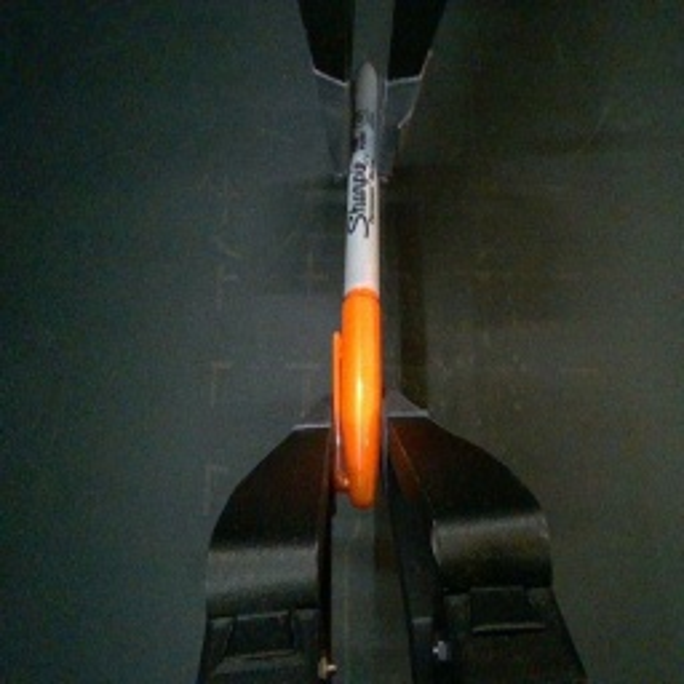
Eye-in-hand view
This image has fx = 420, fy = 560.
1. Quick one: point 554,503 nearer the lens than point 578,148?
a. Yes b. No
a
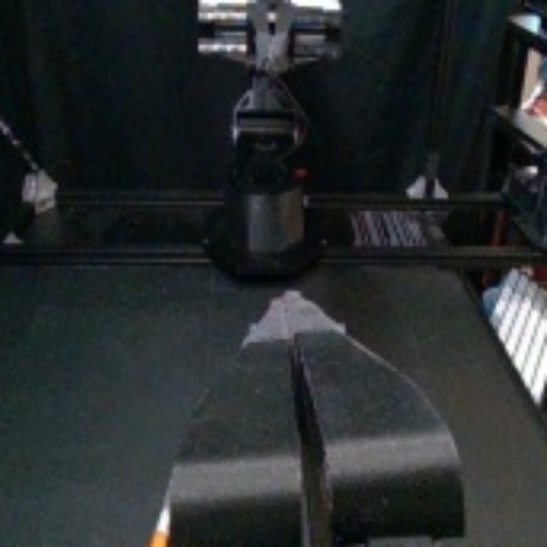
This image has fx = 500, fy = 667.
2. Quick one: point 542,420 nearer the lens than point 263,206?
a. No b. Yes
b
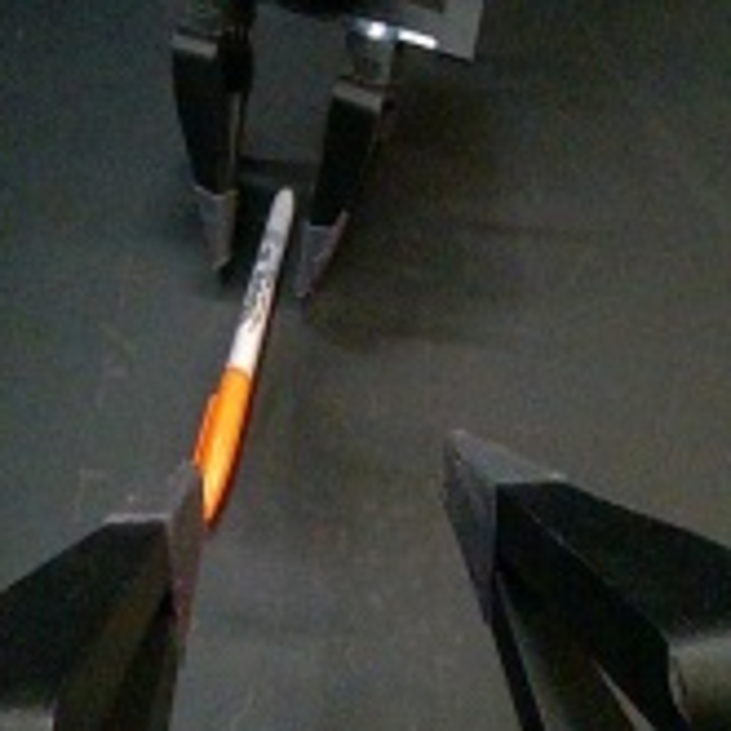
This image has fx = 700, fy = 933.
3. Quick one: point 276,578 nearer the lens than point 706,338?
a. Yes b. No
a
